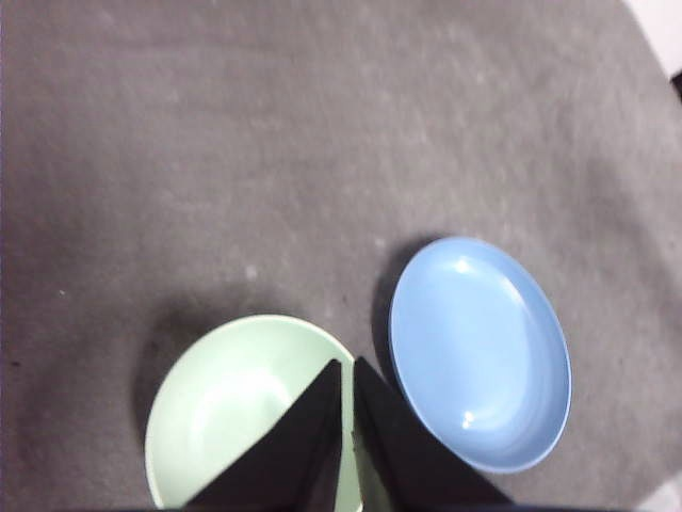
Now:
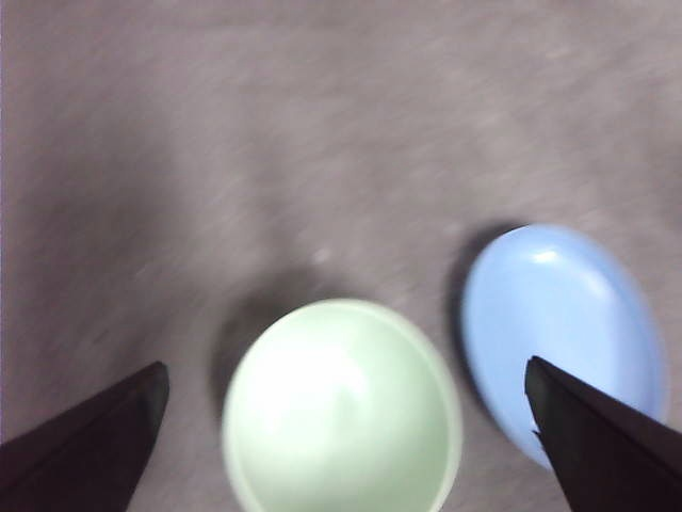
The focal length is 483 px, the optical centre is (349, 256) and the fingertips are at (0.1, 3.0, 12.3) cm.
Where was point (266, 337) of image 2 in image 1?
[189, 354]
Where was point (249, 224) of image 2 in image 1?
[177, 241]
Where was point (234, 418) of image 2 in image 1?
[156, 439]
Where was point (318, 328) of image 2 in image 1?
[243, 343]
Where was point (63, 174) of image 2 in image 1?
out of view
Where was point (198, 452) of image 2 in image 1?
[122, 478]
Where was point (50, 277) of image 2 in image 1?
out of view
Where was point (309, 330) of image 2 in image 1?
[234, 346]
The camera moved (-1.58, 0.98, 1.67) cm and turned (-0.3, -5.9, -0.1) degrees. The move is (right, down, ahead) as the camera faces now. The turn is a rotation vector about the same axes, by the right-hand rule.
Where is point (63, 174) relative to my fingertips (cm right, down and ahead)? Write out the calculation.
In image 1: out of view, so can't triangulate
Depth: about 30.3 cm
Right of the camera = (x - centre x) * depth / focal length = (63 - 349) * 30.3 / 483 = -17.9 cm
Down from the camera = (y - centre y) * depth / focal length = (174 - 256) * 30.3 / 483 = -5.1 cm
Offset = (right, down, depth) - fingertips = (-17.9, -5.1, 30.3) - (0.1, 3.0, 12.3) = (-18.0, -8.1, 18.0) cm
If I closed now, would that point be between the fingertips? no
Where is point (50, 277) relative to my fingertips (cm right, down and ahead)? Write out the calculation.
In image 1: out of view, so can't triangulate
Depth: about 28.2 cm
Right of the camera: about -17.3 cm
Down from the camera: about 1.2 cm
Offset = (right, down, depth) - fingertips = (-17.3, 1.2, 28.2) - (0.1, 3.0, 12.3) = (-17.4, -1.8, 15.9) cm
If I closed now, would that point be between the fingertips? no
